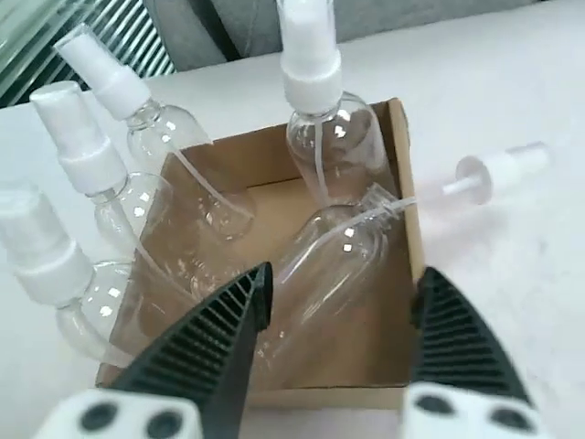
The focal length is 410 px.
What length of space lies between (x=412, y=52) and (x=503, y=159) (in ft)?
0.46

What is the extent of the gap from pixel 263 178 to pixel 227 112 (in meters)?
0.11

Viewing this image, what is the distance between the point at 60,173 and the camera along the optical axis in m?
0.41

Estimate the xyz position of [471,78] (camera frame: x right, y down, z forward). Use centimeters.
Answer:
(11.9, -10.0, 29.1)

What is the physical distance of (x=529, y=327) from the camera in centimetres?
19.3

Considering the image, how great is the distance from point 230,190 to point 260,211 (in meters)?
0.03

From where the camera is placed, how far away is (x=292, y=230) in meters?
0.27

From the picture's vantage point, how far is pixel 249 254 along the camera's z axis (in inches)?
10.71

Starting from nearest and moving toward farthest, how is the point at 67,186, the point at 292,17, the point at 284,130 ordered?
the point at 292,17 → the point at 284,130 → the point at 67,186

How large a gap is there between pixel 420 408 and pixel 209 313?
0.180 feet

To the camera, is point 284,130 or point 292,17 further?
point 284,130

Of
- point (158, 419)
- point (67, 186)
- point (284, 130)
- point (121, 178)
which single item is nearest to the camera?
point (158, 419)

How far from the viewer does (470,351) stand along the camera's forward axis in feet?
0.29

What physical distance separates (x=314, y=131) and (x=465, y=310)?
9.9cm

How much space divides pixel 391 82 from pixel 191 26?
0.799 ft

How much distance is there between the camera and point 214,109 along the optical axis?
0.38 m

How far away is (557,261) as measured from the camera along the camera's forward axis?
0.20 meters

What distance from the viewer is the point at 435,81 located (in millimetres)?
301

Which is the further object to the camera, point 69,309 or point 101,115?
point 101,115

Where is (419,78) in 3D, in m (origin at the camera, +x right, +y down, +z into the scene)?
(0.088, -0.106, 0.309)

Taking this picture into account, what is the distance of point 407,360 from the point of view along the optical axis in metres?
0.20

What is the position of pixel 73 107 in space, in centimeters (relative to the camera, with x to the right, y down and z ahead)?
(-8.9, -4.4, 16.1)

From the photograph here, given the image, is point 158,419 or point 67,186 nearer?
point 158,419
